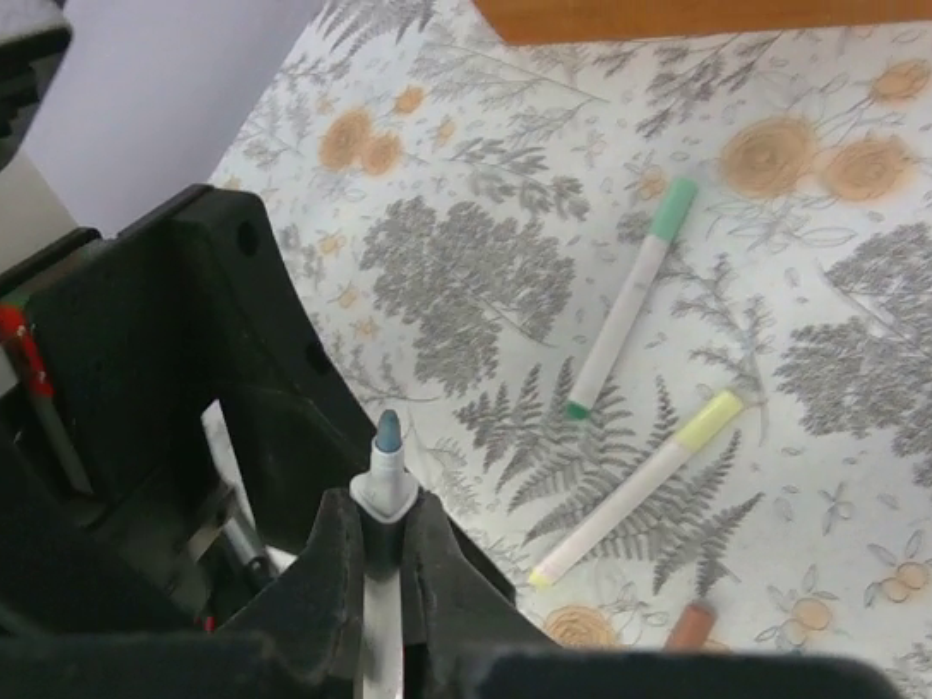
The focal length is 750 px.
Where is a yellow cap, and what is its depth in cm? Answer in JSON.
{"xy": [701, 429], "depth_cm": 31.4}
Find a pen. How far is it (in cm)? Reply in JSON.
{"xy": [670, 215], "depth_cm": 34.5}
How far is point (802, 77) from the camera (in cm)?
32.9
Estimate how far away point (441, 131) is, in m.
0.456
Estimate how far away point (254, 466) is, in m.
0.195
